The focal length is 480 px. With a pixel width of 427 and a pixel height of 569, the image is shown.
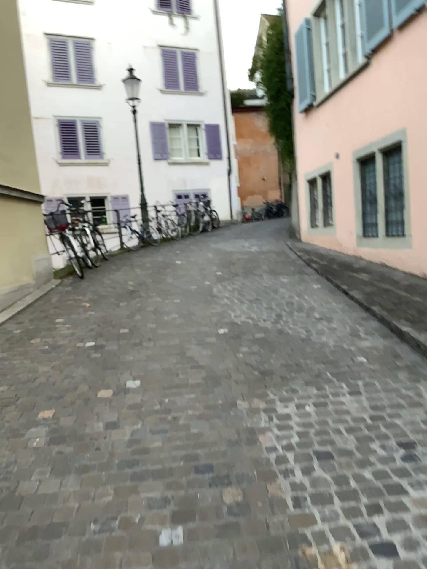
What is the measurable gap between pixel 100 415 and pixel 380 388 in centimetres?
169

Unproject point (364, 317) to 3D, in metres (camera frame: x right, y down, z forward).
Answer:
(1.41, 0.37, 4.41)

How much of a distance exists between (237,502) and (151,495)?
378mm

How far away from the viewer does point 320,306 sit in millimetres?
4738

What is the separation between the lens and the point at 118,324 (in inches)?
181

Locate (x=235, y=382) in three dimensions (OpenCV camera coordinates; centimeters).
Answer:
(15, 69, 318)

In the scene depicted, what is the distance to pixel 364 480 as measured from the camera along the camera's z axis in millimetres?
2080

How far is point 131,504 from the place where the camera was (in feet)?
6.62

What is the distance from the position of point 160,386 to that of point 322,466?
1.30m

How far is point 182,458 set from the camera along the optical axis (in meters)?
2.33

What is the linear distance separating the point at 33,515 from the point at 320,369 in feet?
6.61

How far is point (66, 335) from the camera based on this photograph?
14.2 feet

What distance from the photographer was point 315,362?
3420mm

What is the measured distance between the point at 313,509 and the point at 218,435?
2.33ft

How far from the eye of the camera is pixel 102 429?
8.65ft

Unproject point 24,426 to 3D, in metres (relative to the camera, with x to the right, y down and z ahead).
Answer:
(-1.07, 0.84, 2.71)

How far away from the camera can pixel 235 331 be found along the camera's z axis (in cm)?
423

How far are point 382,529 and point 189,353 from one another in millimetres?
2160
